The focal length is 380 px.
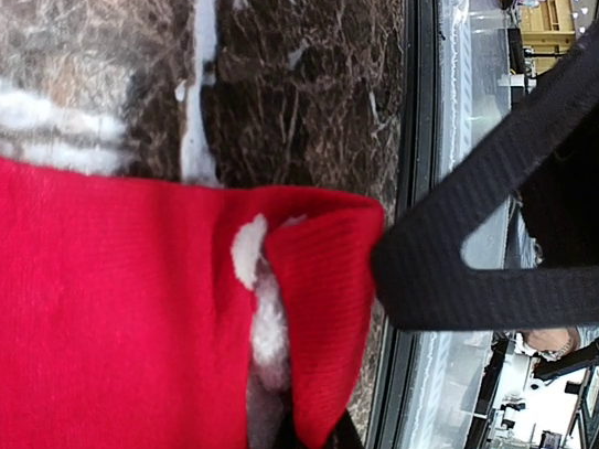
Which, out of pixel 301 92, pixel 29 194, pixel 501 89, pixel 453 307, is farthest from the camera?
pixel 501 89

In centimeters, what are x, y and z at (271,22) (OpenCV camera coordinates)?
(-0.6, -4.4, 7.5)

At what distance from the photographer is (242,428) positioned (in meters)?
0.068

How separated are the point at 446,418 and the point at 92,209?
1.162 ft

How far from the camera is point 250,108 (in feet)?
0.241

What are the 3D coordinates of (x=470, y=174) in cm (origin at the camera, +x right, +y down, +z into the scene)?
(3.3, -0.9, 6.7)

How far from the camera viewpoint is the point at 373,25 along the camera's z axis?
0.115 m

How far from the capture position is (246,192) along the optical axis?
0.226ft

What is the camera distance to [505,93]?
46.8 centimetres

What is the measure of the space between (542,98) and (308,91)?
0.054 metres

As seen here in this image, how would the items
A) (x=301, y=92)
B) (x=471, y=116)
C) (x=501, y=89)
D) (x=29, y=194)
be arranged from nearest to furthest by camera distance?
(x=29, y=194) → (x=301, y=92) → (x=471, y=116) → (x=501, y=89)

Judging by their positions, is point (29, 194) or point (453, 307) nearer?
point (29, 194)

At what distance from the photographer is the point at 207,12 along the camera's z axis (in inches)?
2.40

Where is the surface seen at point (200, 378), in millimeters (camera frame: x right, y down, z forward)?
(-17, 27, 61)

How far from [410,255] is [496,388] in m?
0.816

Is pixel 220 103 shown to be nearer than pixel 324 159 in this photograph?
Yes

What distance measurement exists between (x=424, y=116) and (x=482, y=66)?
0.600 ft

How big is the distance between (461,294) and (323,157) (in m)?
0.052

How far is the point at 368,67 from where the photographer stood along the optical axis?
114 millimetres

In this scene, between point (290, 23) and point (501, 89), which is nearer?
point (290, 23)

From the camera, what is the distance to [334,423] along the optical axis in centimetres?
7.2

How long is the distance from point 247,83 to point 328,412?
0.226 ft

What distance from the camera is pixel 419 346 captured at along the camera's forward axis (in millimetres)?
191
